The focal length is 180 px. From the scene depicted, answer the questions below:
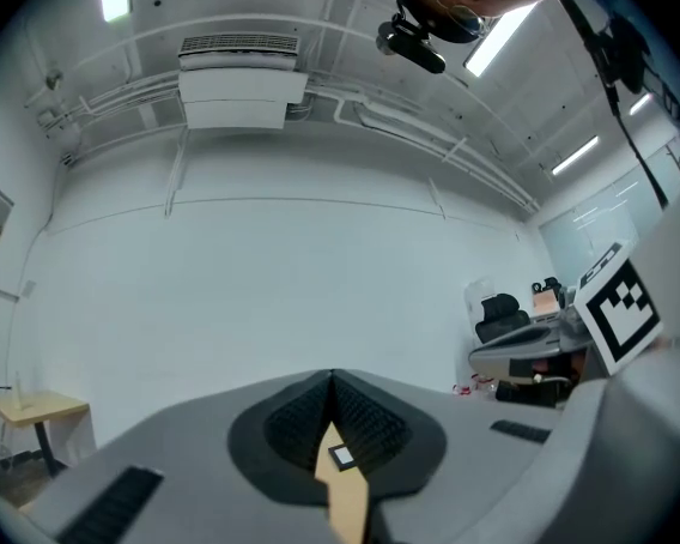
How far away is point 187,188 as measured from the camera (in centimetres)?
95.0

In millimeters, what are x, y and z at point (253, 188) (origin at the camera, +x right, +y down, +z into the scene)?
(-583, -576, 1107)

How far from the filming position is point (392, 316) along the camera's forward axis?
1.108m

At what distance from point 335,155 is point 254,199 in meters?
0.893

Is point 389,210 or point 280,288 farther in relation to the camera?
point 389,210

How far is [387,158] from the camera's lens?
1768 mm

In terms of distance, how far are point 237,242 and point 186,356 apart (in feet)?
2.187

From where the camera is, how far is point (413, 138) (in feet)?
4.552

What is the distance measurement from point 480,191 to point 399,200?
2.191m

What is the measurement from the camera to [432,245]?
149.3 centimetres

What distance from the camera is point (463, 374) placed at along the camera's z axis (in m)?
1.154

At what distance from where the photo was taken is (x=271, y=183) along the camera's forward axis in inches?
45.96

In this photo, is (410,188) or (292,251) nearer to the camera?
(292,251)

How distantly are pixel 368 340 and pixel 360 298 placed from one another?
25.2cm

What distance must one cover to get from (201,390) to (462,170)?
4.003 meters

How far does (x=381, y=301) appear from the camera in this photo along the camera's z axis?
3.671ft

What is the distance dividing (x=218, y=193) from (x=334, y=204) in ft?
2.627

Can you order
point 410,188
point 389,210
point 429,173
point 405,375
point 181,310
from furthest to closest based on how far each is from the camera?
point 429,173, point 410,188, point 389,210, point 405,375, point 181,310

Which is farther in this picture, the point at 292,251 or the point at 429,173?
the point at 429,173

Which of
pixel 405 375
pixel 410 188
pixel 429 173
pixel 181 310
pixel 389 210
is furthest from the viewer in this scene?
pixel 429 173

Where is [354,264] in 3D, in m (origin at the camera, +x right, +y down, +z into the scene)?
(0.095, -0.050, 1.151)

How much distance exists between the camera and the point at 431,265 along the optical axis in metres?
1.398

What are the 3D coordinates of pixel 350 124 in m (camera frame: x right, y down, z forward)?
(0.093, -1.171, 1.227)
